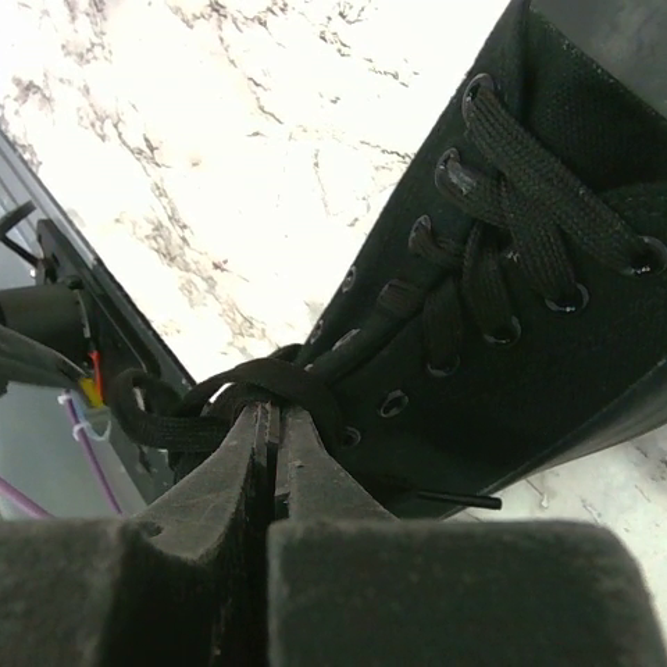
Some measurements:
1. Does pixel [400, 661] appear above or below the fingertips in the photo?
Below
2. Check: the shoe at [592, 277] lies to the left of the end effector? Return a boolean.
False
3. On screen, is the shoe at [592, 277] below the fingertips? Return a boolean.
False
